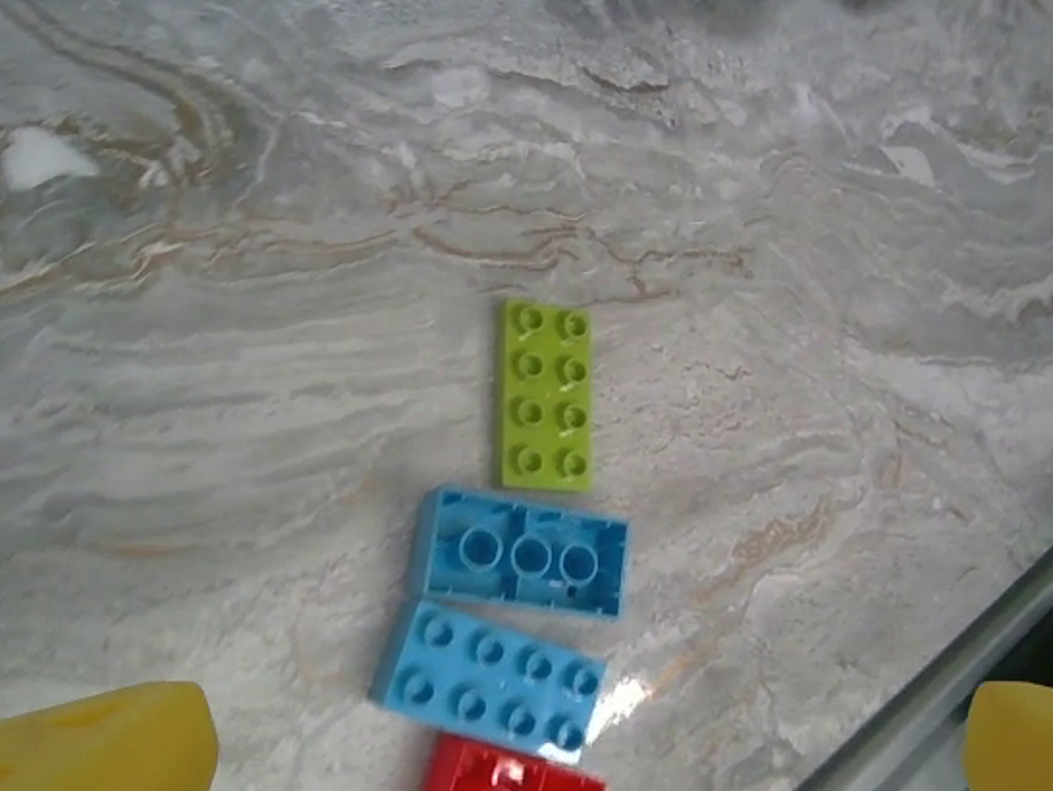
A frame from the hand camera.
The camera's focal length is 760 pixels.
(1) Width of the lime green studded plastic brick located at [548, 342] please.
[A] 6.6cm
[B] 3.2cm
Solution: [B]
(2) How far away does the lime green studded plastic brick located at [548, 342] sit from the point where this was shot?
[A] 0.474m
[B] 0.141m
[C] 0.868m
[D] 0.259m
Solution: [D]
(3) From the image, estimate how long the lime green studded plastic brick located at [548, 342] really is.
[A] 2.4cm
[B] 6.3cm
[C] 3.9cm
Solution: [B]
